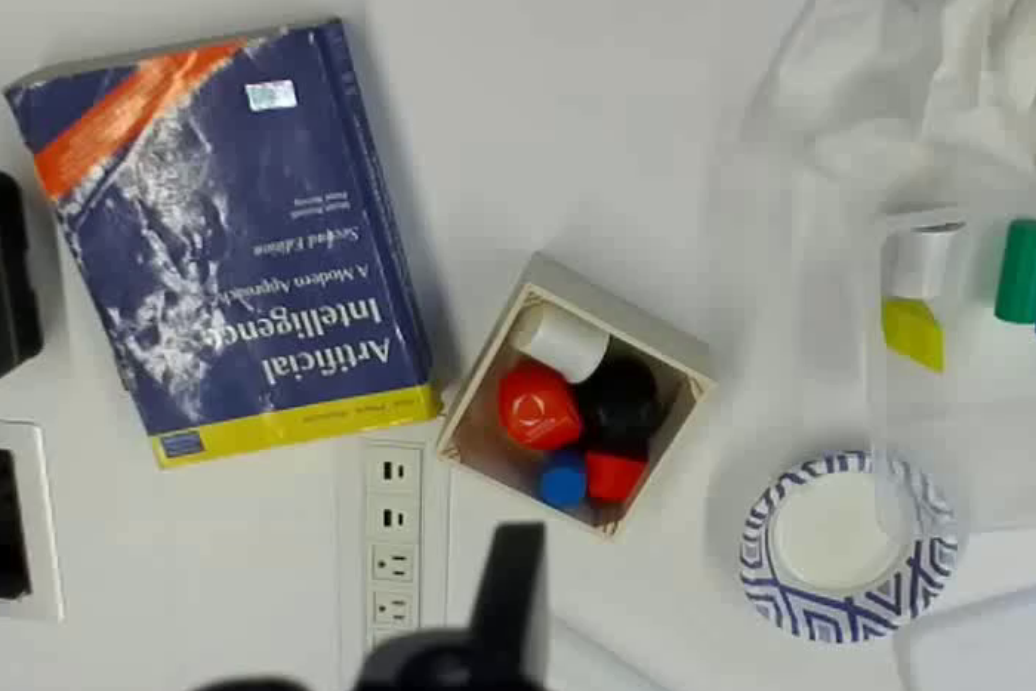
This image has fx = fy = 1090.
Question: the book located at [271, 201] how wide
Report lengths in millimeters. Roughly is fine. Return JSON.
Answer: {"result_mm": 190}

Question: Tell me the distance from the viewpoint to the little wooden box located at [626, 323]. Report lengths in millimeters. Roughly is fine. Return JSON.
Answer: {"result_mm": 690}

Question: distance camera the book located at [271, 201]
Report lengths in millimeters. Roughly is fine. Return JSON.
Answer: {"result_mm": 639}

